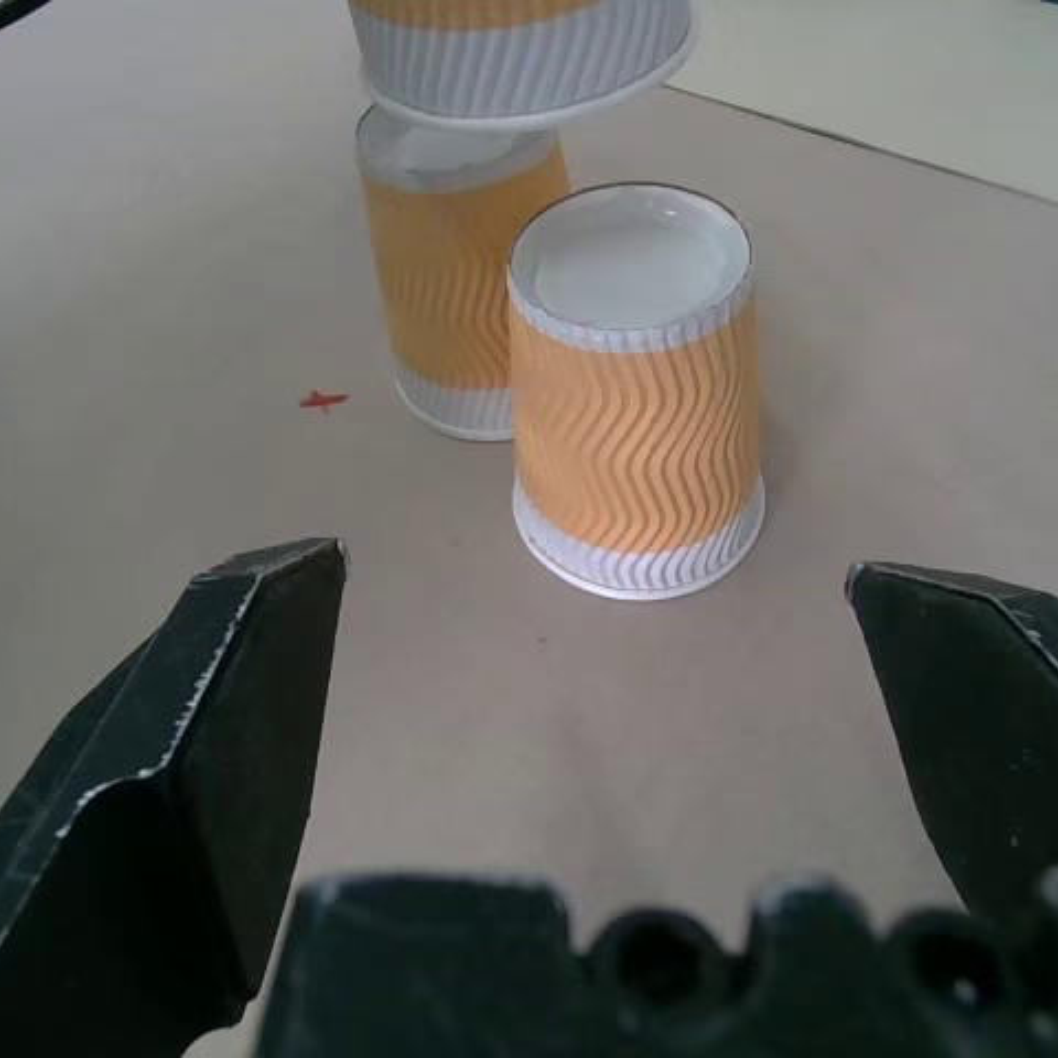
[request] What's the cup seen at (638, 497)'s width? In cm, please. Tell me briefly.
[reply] About 5.9cm.
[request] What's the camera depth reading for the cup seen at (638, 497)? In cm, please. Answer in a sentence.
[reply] It's roughly 21.3cm from the lens.
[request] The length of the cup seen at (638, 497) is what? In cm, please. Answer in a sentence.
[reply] That's around 10.5cm.
